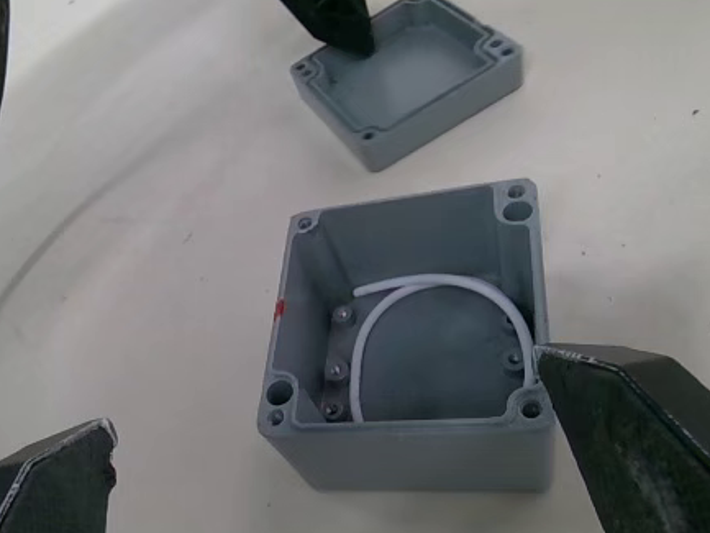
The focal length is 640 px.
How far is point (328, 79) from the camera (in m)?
0.292
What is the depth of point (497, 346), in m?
0.191
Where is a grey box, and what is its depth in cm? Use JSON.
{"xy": [440, 66], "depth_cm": 27.9}
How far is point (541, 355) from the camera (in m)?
0.107
